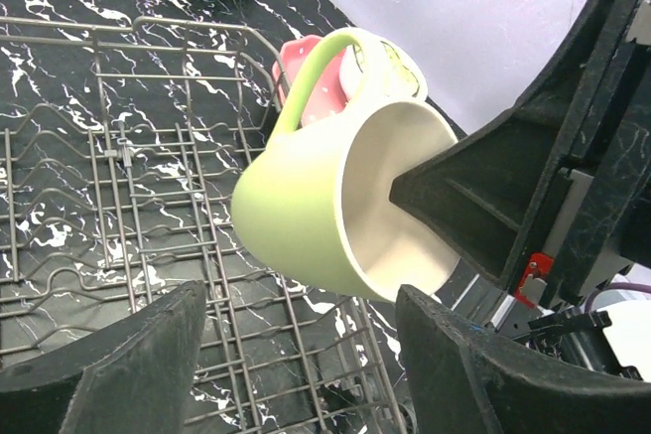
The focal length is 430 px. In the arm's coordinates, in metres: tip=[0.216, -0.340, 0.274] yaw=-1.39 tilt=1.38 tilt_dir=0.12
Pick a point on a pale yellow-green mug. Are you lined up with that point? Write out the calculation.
Pale yellow-green mug: at (321, 223)
Where the gripper would land if it went straight down: (195, 398)
Offset right in the picture ≈ 0.004 m
Offset up in the picture ≈ 0.023 m
Picture right, in the arm's axes = (cos(yaw), sin(yaw)) = (cos(-1.39), sin(-1.39)) = (0.180, -0.984)
Picture up, in the arm's axes = (-sin(yaw), cos(yaw)) = (0.984, 0.180)
Move = offset right × picture right + offset up × picture up = 0.004 × (0.180, -0.984) + 0.023 × (0.984, 0.180) = (0.023, 0.000) m
New position = tip + move = (0.216, -0.340) + (0.023, 0.000) = (0.239, -0.340) m
Distance to move = √(0.023² + 0.000²) = 0.023 m
Lined up (within 0.02 m)? 0.023 ≥ 0.02, so no
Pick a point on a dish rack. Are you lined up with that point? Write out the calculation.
Dish rack: at (66, 173)
Where the gripper would land if it went straight down: (195, 398)
Offset right in the picture ≈ -0.146 m
Offset up in the picture ≈ 0.193 m
Picture right, in the arm's axes = (cos(yaw), sin(yaw)) = (cos(-1.39), sin(-1.39)) = (0.180, -0.984)
Picture up, in the arm's axes = (-sin(yaw), cos(yaw)) = (0.984, 0.180)
Move = offset right × picture right + offset up × picture up = -0.146 × (0.180, -0.984) + 0.193 × (0.984, 0.180) = (0.164, 0.178) m
New position = tip + move = (0.216, -0.340) + (0.164, 0.178) = (0.380, -0.162) m
Distance to move = √(0.164² + 0.178²) = 0.242 m
Lined up (within 0.02 m)? 0.242 ≥ 0.02, so no
